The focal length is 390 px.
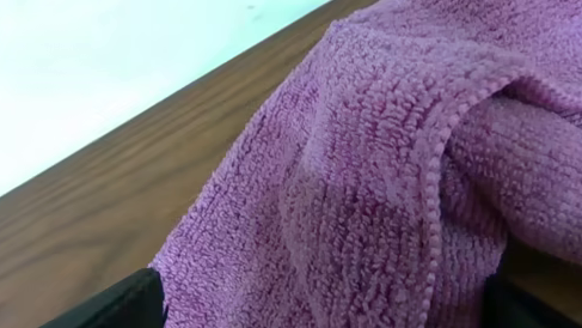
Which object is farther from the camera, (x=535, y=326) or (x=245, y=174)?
(x=245, y=174)

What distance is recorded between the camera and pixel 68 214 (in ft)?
0.643

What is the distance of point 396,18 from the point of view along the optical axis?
0.426 ft

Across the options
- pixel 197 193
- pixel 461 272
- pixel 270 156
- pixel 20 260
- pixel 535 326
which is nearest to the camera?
pixel 535 326

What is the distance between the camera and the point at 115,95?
8.25 inches

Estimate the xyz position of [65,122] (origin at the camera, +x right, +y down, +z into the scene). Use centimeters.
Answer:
(-11.9, -2.2, 21.3)

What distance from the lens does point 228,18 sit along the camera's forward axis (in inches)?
7.73

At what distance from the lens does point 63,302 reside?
0.572 ft

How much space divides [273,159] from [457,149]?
0.070 metres

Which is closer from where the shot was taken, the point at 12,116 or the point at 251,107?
the point at 251,107

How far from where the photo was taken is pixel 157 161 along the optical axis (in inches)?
7.36

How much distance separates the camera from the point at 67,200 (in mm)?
201

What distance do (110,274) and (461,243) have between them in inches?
5.70

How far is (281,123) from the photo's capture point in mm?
139

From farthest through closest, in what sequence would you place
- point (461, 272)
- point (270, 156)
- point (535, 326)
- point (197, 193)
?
1. point (197, 193)
2. point (270, 156)
3. point (461, 272)
4. point (535, 326)

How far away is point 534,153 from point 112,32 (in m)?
0.185

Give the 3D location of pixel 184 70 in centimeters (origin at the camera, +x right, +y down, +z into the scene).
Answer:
(-5.5, -4.9, 20.8)

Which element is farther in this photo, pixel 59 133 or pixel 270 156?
pixel 59 133

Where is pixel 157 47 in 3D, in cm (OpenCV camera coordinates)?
(-6.6, -5.8, 19.8)

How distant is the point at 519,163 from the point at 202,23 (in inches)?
6.46

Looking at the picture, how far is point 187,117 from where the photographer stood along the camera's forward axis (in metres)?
0.191

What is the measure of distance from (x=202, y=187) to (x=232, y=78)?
5.6cm
